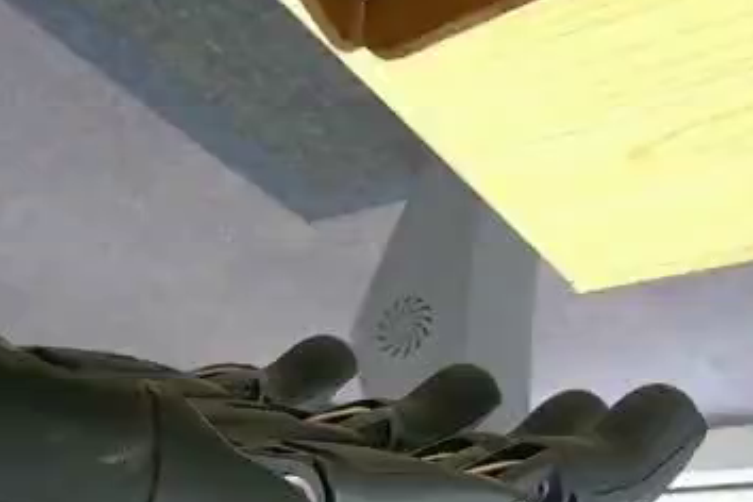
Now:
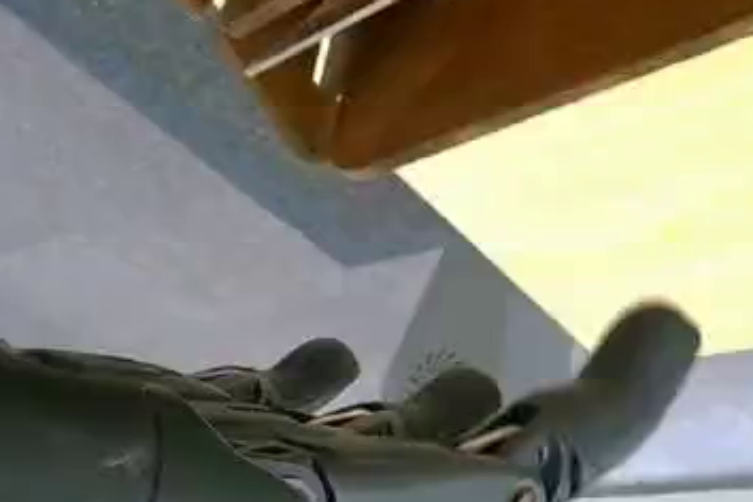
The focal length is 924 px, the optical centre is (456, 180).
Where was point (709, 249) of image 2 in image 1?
[676, 169]
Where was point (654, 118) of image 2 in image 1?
[627, 39]
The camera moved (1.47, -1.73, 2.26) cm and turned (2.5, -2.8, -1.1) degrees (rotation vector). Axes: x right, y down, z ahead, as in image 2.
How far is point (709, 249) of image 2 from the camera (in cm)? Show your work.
Same point in image 1: (676, 169)
Lens distortion: small
Corrected for the turn = (676, 169) rotated by (-2.5, 2.8, 1.1) degrees = (724, 214)
Shift in y = 214 - 249 = -35 px
Pixels from centre = 214 - 180 = 34 px
Depth = (focal length * move down - pixels from centre * move ahead) / shift = (924 * (-1.73) - 34 * 2.26) / (-35) = (-1598.52 - 76.84) / (-35) = -1675.36 / (-35) = 47.9 cm
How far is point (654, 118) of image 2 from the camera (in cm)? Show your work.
Same point in image 1: (627, 39)
Lens distortion: small
Corrected for the turn = (627, 39) rotated by (-2.5, 2.8, 1.1) degrees = (675, 83)
Shift in y = 83 - 118 = -35 px
Pixels from centre = 83 - 180 = -97 px
Depth = (focal length * move down - pixels from centre * move ahead) / shift = (924 * (-1.73) - (-97) * 2.26) / (-35) = (-1598.52 - (-219.22)) / (-35) = -1379.3 / (-35) = 39.4 cm
